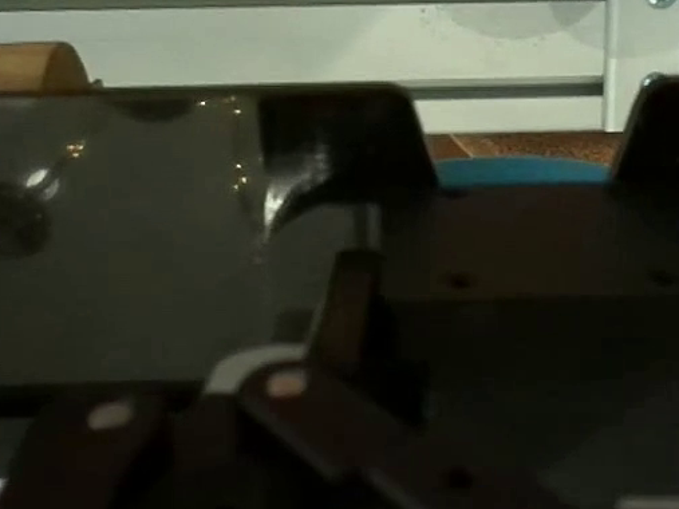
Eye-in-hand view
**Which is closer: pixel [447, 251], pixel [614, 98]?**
pixel [447, 251]

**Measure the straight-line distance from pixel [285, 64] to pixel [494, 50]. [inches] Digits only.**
3.5

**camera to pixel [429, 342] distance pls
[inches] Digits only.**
5.8

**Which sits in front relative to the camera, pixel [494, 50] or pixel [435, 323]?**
pixel [435, 323]

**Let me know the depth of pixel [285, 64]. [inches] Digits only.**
16.4

